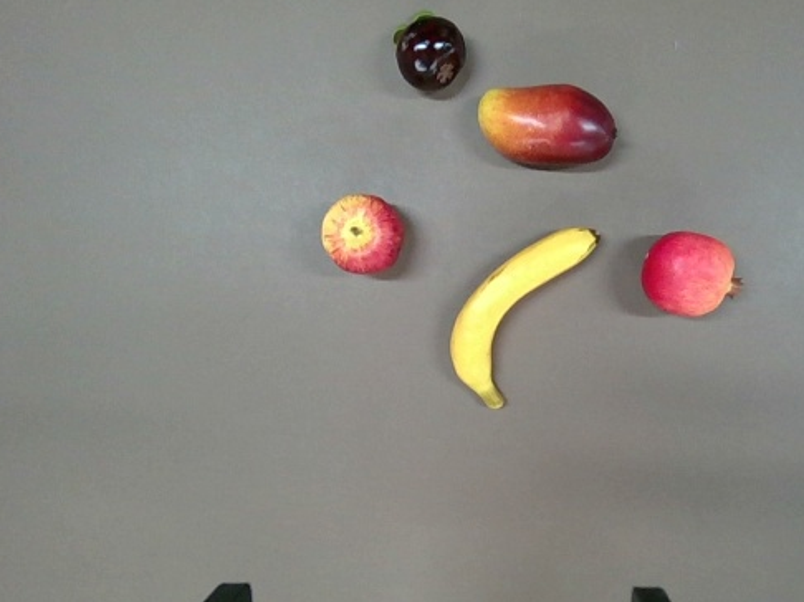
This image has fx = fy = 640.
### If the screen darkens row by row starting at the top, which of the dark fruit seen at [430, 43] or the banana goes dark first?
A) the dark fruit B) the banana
A

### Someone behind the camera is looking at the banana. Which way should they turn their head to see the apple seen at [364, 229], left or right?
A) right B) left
B

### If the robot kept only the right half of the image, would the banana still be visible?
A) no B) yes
B

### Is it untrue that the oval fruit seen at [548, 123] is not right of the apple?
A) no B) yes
B

